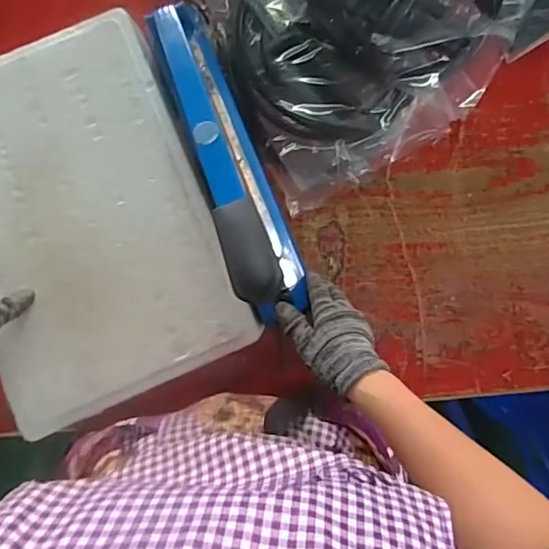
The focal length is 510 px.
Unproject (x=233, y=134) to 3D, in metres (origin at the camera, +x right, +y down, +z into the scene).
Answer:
(-0.045, -0.159, 0.547)

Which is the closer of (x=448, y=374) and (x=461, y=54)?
(x=461, y=54)

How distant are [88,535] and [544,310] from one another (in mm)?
556

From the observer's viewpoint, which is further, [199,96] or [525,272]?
[525,272]

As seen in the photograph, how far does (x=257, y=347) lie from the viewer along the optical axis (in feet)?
2.090

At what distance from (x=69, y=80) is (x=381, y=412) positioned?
495 millimetres

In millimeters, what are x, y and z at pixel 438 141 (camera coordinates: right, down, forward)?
(214, -176, 622)

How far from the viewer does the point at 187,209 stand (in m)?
0.581

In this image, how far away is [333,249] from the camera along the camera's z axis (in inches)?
25.24

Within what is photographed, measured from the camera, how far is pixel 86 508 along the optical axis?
1.039 feet

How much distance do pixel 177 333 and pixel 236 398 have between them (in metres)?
0.108

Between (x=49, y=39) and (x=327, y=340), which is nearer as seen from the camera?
(x=327, y=340)

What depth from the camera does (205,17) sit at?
583 millimetres

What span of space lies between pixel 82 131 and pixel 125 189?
8.4cm

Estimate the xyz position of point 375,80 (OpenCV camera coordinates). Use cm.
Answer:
(12.7, -24.5, 59.2)

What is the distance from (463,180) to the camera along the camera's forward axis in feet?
2.061

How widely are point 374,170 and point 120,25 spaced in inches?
13.97

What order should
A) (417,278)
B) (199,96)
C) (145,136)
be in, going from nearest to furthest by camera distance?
(199,96)
(145,136)
(417,278)

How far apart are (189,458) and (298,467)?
0.093 metres

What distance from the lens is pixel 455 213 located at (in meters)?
0.632

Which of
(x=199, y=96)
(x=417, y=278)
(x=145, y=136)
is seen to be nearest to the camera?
(x=199, y=96)

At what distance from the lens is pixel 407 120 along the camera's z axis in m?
0.618

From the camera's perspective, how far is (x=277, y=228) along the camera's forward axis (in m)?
0.585
